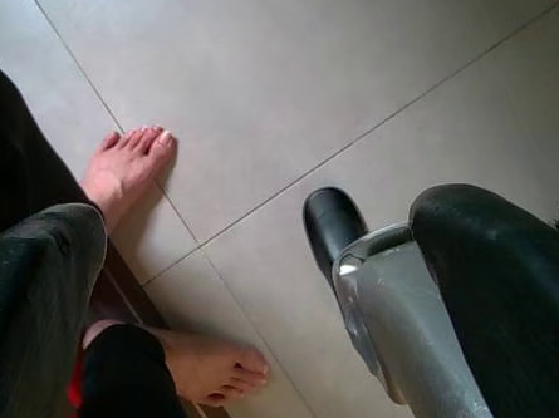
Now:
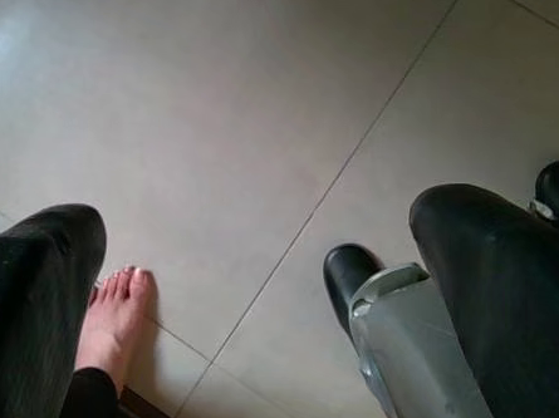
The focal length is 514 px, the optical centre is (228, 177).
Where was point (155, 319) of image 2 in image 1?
[162, 186]
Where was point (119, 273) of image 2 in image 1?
[147, 129]
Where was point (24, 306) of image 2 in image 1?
on the gripper
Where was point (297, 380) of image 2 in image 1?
[272, 293]
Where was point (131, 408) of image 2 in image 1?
[106, 261]
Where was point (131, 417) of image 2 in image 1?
[103, 269]
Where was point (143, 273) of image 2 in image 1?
[170, 137]
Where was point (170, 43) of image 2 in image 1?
out of view
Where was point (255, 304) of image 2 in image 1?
[262, 208]
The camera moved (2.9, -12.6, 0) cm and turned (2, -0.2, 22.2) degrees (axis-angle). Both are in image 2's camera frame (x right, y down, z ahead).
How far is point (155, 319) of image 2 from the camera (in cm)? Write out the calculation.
Same point in image 1: (162, 186)
Lens distortion: small
With the camera's turn undone = (162, 186) rotated by (-2, 0.2, -22.2) degrees = (175, 227)
Shift in y = 227 − 319 = -92 px
Pixels from centre = 227 − 177 = 50 px
Depth = (focal length × move down − pixels from centre × move ahead) ÷ shift = (514 × (-12.6) − 50 × 0) ÷ (-92) = (-6476.4 − 0) ÷ (-92) = -6476.4 ÷ (-92) = 70.4 cm
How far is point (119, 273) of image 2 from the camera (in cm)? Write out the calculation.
Same point in image 1: (147, 129)
Lens distortion: small
With the camera's turn undone = (147, 129) rotated by (-2, 0.2, -22.2) degrees = (140, 180)
Shift in y = 180 − 273 = -93 px
Pixels from centre = 180 − 177 = 3 px
Depth = (focal length × move down − pixels from centre × move ahead) ÷ shift = (514 × (-12.6) − 3 × 0) ÷ (-93) = (-6476.4 − 0) ÷ (-93) = -6476.4 ÷ (-93) = 69.6 cm
